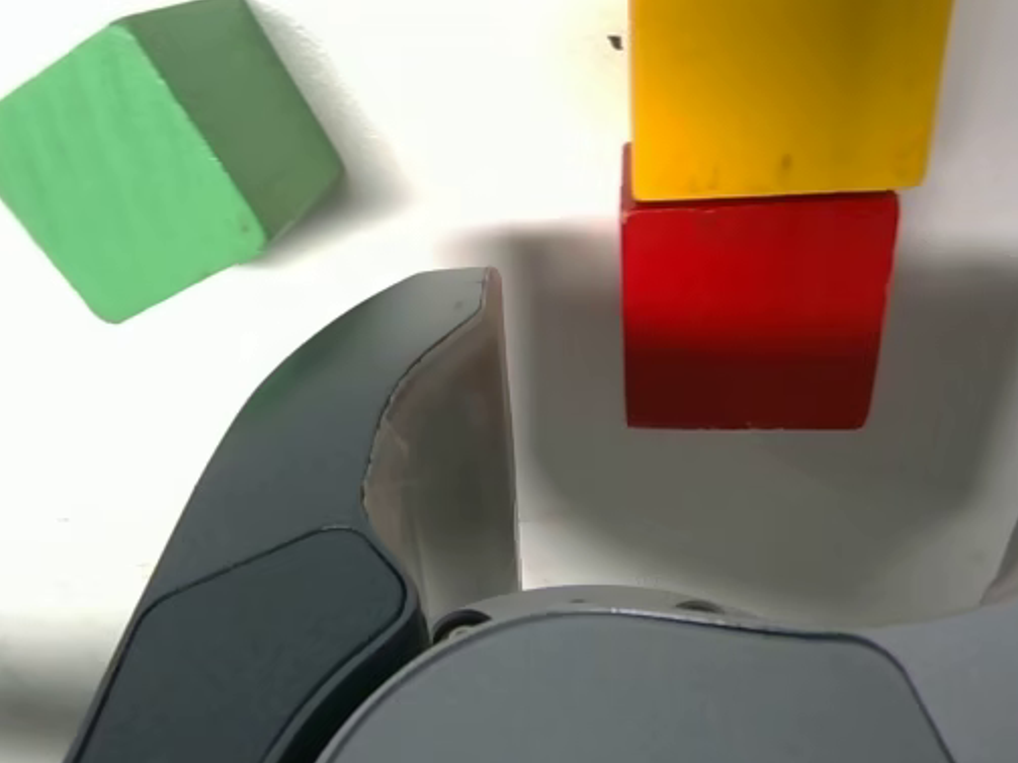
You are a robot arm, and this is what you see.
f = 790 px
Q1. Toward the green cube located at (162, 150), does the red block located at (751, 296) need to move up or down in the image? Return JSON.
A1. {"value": "up"}

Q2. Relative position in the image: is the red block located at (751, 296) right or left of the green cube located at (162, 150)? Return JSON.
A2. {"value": "right"}

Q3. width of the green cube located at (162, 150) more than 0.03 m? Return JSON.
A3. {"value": true}

